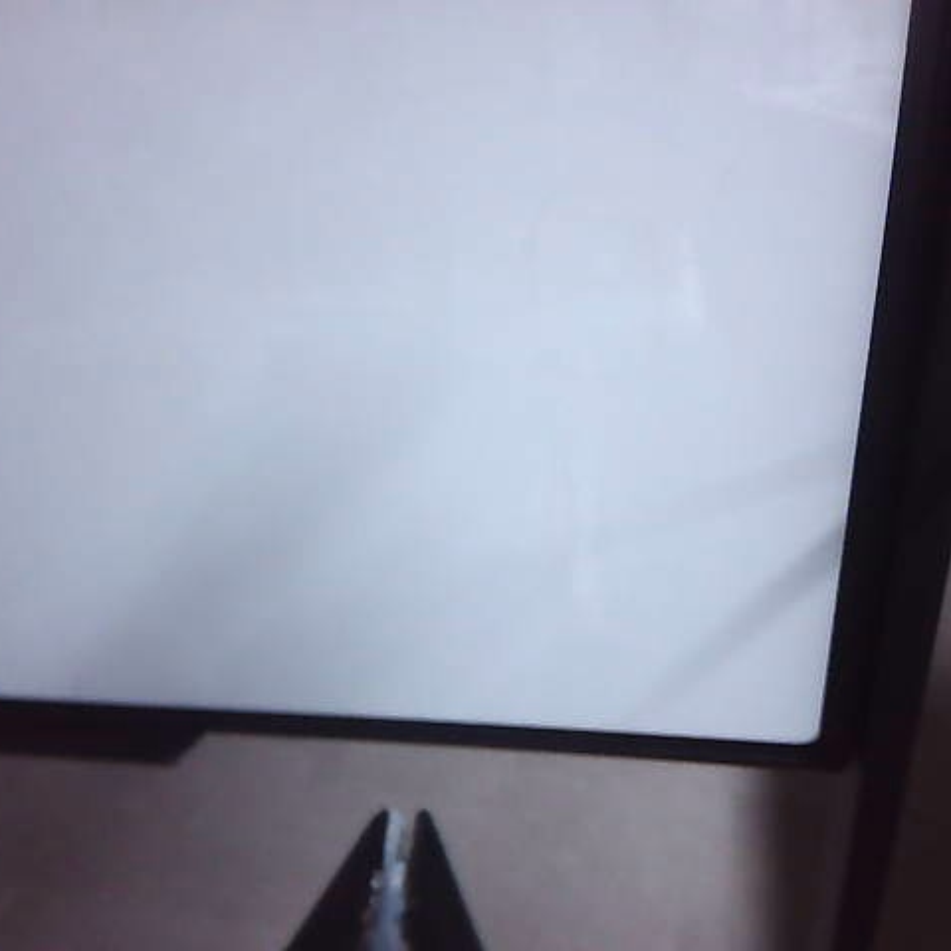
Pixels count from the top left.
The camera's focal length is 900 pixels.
> how far sideways is the whiteboard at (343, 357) from the tool tip
Use m. A rough figure will do. Use signs: + is left.
0.06
> With 0.2 meters more along my pointing direction, would I still be short of the whiteboard? Write 1 for yes and 0 for no.
1
